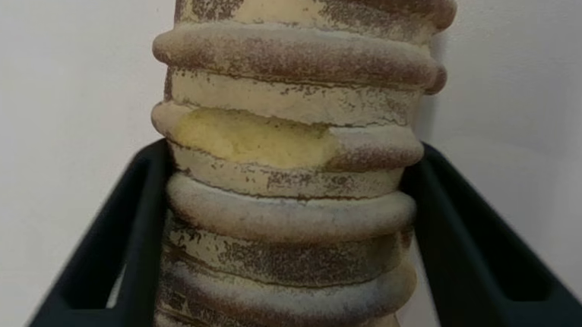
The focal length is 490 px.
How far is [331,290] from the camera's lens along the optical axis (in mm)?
106

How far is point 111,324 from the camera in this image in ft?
0.244

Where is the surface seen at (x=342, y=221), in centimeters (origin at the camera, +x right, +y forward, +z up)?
(1.0, 10.1, -1.2)

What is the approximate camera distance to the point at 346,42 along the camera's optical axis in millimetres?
96

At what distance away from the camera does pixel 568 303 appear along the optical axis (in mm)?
83

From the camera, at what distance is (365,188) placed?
10.6cm

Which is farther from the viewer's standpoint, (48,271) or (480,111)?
(48,271)

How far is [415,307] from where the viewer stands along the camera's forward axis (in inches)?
5.86

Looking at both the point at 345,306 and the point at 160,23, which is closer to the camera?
the point at 345,306

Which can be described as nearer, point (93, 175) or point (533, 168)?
point (533, 168)

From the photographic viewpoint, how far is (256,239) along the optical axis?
4.00 inches

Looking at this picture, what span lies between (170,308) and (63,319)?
0.044m

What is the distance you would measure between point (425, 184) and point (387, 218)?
12 millimetres

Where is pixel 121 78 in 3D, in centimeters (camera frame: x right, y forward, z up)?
(-5.3, 15.1, 2.7)

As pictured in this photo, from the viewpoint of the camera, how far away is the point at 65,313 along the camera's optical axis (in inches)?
2.97

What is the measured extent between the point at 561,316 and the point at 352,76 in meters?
0.055

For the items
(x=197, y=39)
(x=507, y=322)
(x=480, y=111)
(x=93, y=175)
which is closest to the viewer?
(x=507, y=322)

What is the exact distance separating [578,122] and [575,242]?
33mm

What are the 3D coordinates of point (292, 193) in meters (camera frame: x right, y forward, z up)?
(0.000, 0.101, -0.006)

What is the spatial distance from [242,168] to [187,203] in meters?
0.015

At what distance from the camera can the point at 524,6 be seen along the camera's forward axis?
0.127 meters

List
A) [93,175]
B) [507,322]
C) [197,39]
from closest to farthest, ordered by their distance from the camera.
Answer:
[507,322] < [197,39] < [93,175]
